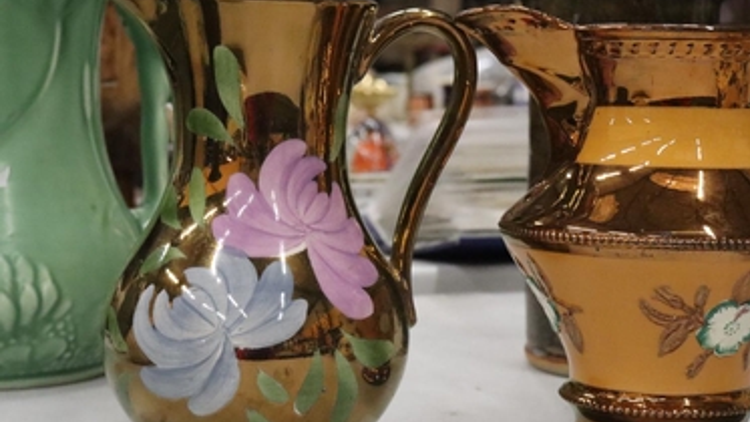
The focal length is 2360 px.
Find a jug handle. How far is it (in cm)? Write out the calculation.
Position in the image: (439, 137)
Endpoints: (411, 322), (435, 13)
Size in the image = sqrt((435 - 411)**2 + (322 - 13)**2) = 310 px
Real size ~ 11.0 cm
Depth = focal length * real size / size in the image = 2360 * 11.0 / 310 = 83.7 cm
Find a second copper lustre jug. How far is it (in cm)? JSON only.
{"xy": [676, 228], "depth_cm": 77.9}
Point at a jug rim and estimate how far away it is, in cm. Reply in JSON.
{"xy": [636, 29], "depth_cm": 78.8}
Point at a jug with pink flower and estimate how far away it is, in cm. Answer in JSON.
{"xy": [266, 244], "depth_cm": 78.9}
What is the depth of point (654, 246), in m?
0.778
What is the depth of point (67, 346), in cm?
96.8
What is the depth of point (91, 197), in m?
0.984
